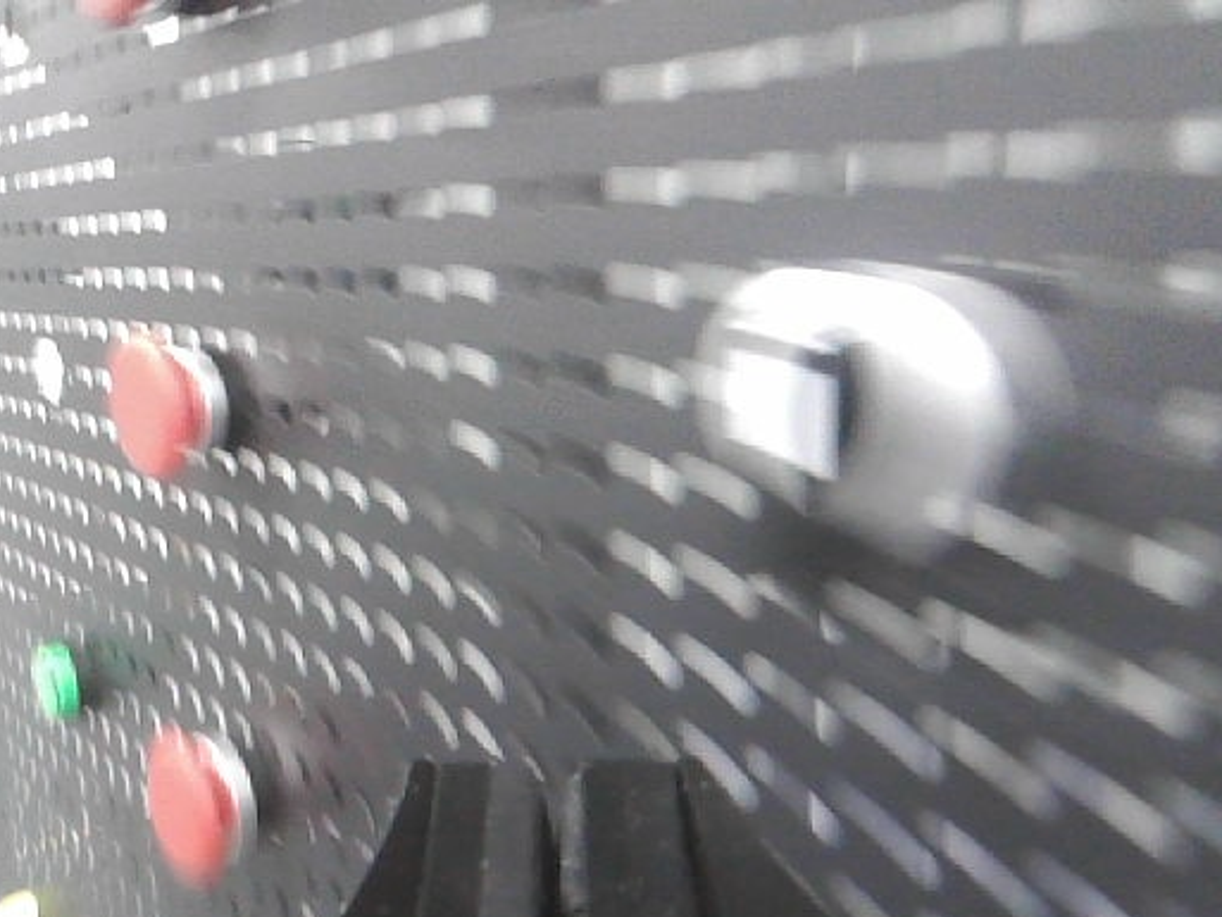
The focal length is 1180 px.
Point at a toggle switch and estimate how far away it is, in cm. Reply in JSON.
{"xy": [877, 406], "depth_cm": 15.4}
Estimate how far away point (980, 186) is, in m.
0.146
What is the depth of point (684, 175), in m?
0.183
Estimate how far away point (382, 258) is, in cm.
25.0
